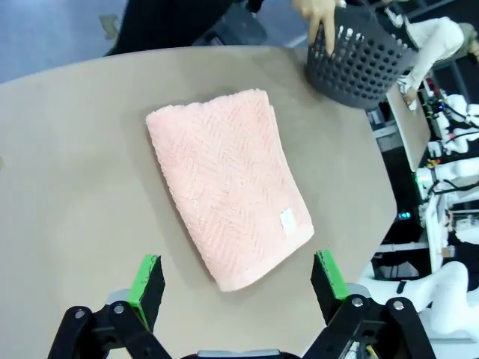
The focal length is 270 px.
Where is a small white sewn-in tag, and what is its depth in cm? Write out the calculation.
Location: (287, 217)
Edge pixels: (285, 210), (291, 234)
Size in the image = √((291 − 285)² + (234 − 210)²) = 25 px
Real size ≈ 3.7 cm
Distance = focal length × real size ÷ size in the image = 270 × 3.7 ÷ 25 = 40.0 cm
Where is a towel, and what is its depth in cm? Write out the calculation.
Location: (236, 196)
Edge pixels: (204, 103), (264, 274)
Size in the image = √((264 − 204)² + (274 − 103)²) = 181 px
Real size ≈ 24.0 cm
Distance = focal length × real size ÷ size in the image = 270 × 24.0 ÷ 181 = 35.8 cm
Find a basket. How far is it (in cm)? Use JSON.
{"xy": [370, 59], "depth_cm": 44.6}
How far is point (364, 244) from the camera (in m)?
0.649
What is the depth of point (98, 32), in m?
1.166
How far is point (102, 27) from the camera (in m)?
1.181
